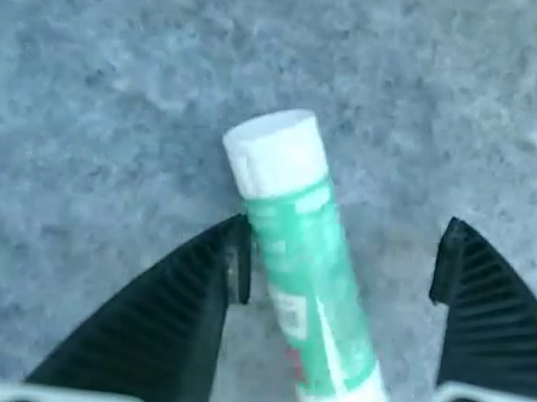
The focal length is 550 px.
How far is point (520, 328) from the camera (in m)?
0.090
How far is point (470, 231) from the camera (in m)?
0.115
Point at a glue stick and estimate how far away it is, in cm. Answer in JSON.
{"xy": [277, 157], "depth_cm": 11.0}
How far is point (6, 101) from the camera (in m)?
0.119
